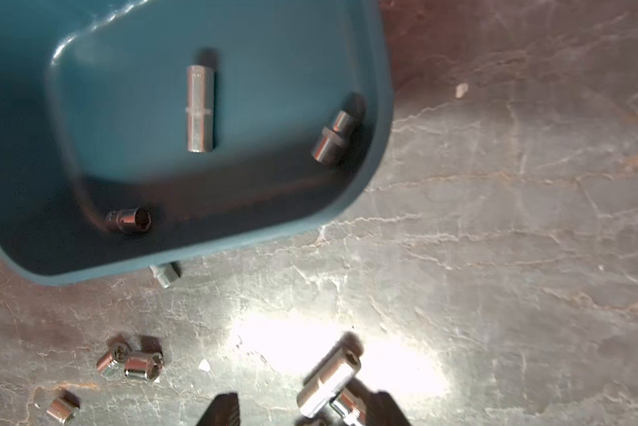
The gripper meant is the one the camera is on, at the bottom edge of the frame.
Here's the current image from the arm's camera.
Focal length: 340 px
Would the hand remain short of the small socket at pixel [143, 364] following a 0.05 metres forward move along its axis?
Yep.
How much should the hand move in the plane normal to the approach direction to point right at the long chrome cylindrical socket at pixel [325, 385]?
It's 0.017 metres to the right and 0.096 metres down in the gripper's frame.
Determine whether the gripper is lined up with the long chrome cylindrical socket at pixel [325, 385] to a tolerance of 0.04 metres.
Nope.
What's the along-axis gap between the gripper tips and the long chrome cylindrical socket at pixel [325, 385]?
Around 0.087 metres to go.
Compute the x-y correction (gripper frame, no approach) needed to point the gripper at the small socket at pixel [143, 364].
The sideways and vertical offset from the gripper's axis to the small socket at pixel [143, 364] is 0.116 metres to the left and 0.115 metres down.
